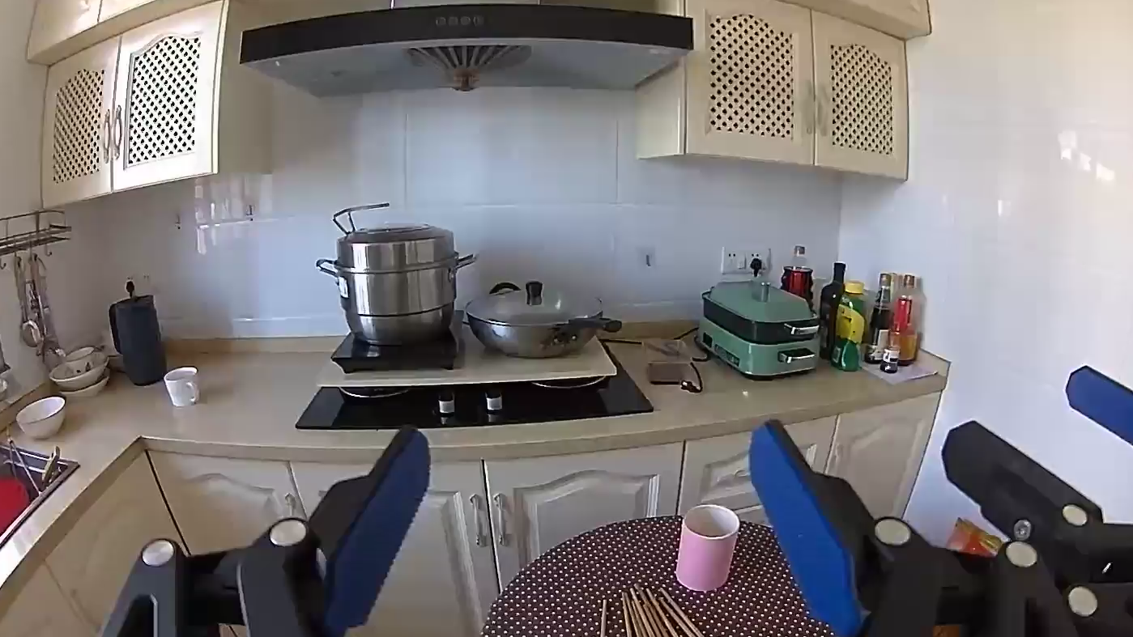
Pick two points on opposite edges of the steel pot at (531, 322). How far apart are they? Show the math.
Real size ~ 32.9 cm
Edges: (466, 319), (616, 319)
Size in the image = 616 - 466 = 150 px
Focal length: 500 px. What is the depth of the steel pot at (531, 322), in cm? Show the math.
Distance from the camera = focal length * real size / size in the image = 500 * 32.9 / 150 = 109.7 cm
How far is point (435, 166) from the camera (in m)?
1.29
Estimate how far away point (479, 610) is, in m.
1.00
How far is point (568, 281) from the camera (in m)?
1.44
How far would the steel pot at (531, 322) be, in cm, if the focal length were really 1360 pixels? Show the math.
Distance from the camera = focal length * real size / size in the image = 1360 * 32.9 / 150 = 298.3 cm
